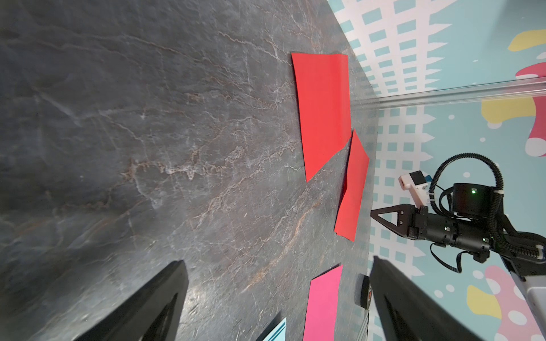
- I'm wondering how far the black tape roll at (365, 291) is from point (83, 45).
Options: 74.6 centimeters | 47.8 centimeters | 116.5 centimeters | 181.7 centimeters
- 74.6 centimeters
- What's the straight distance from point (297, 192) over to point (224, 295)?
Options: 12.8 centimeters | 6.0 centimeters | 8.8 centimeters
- 12.8 centimeters
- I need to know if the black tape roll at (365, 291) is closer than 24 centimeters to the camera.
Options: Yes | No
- No
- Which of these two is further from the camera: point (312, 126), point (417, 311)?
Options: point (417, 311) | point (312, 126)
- point (312, 126)
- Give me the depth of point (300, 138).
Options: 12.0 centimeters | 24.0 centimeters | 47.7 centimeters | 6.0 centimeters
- 24.0 centimeters
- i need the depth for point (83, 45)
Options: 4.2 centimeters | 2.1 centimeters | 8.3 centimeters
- 8.3 centimeters
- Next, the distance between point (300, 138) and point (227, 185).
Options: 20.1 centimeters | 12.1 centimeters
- 12.1 centimeters
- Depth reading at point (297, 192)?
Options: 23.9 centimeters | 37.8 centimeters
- 23.9 centimeters
